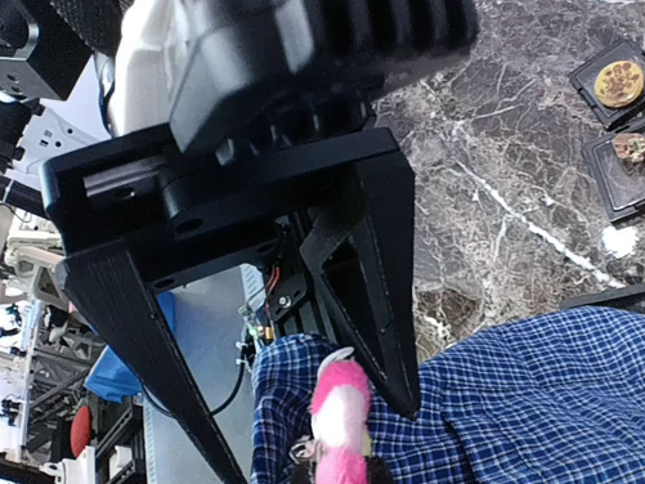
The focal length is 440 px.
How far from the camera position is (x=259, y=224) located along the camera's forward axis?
6.08 inches

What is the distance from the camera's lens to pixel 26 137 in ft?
1.137

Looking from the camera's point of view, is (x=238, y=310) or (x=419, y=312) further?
(x=238, y=310)

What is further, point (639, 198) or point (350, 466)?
point (639, 198)

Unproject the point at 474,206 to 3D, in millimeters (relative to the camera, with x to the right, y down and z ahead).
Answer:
(132, -31, 367)

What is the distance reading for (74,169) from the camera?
98mm

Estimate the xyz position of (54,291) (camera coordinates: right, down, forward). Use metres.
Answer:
(-1.728, 0.309, 2.476)

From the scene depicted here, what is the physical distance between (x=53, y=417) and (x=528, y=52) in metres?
4.037

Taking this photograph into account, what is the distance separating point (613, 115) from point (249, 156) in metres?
0.302

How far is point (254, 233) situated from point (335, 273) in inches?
1.26

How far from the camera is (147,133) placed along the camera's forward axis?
108 millimetres

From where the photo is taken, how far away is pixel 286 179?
0.118m

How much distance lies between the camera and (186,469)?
1.878ft

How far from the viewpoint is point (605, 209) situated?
0.875ft

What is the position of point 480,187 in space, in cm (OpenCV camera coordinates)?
(13.9, -4.9, 36.9)

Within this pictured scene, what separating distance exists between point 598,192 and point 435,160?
0.569 ft

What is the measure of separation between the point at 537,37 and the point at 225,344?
21.26 inches

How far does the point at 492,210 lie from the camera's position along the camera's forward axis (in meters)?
0.351

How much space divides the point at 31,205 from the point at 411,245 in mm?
727

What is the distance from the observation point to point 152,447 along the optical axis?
2.226 feet

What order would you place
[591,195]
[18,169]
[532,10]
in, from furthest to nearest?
[532,10] → [18,169] → [591,195]

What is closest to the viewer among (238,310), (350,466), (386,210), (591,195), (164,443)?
(350,466)

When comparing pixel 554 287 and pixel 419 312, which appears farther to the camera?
pixel 419 312
